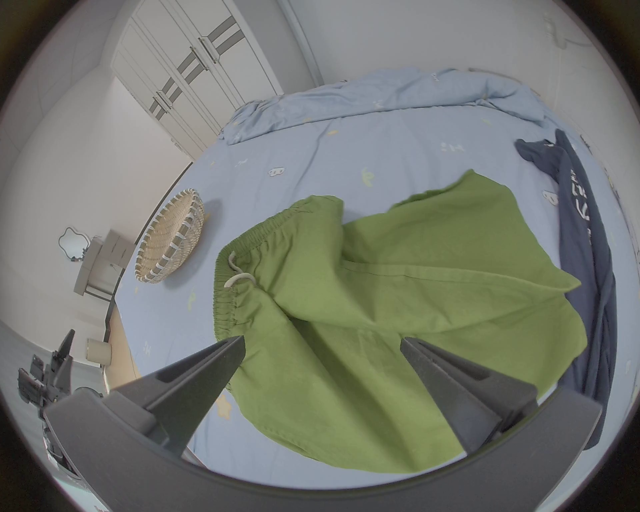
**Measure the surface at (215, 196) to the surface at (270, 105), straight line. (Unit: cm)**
57.8 cm.

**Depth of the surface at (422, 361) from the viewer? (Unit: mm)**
69 mm.

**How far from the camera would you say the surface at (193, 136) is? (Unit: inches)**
51.7 in.

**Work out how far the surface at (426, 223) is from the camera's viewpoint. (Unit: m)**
0.208 m.

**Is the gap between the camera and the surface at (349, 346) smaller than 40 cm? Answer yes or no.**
Yes.

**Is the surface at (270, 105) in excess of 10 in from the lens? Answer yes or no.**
Yes.

